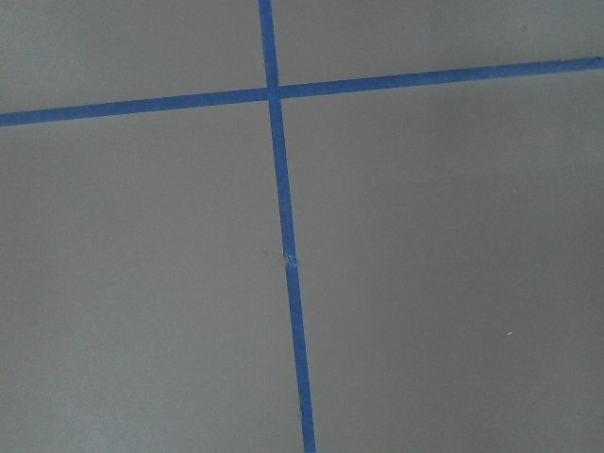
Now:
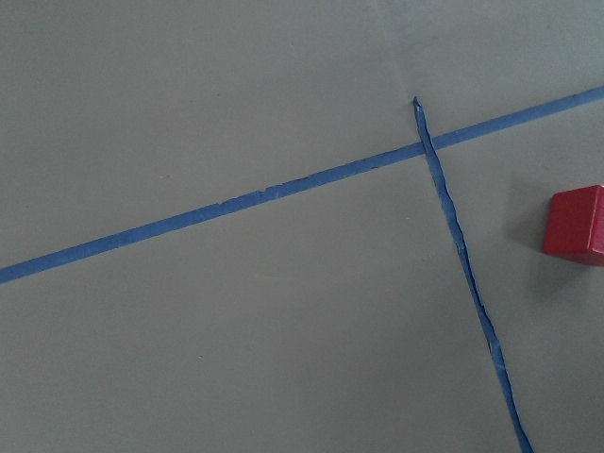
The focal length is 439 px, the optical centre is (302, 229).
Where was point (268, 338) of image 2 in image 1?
[568, 192]
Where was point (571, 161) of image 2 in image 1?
out of view
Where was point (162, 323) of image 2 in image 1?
[484, 157]
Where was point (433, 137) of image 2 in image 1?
out of view
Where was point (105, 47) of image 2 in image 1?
out of view
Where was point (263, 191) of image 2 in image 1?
[597, 59]
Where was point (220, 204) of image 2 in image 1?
[557, 62]
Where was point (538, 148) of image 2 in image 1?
out of view
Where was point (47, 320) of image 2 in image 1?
[392, 132]
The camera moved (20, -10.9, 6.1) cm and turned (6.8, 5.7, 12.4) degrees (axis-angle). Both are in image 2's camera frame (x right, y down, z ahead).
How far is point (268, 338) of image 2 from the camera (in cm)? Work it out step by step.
Match in image 1: (568, 192)
Lens distortion: small
Without the rotation = (568, 192) rotated by (-6.8, -5.7, -12.4) degrees = (502, 196)
Parallax in x = 502 - 268 = 234 px
Pixels from centre = 502 - 302 = 200 px
Depth = (focal length * move right - pixels from centre * move ahead) / parallax = (439 * 20 - 200 * 6.1) / 234 = (8780 - 1220) / 234 = 7560 / 234 = 32.3 cm
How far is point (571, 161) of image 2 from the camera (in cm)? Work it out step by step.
Match in image 1: out of view, so can't triangulate
Estimated depth: about 36.2 cm
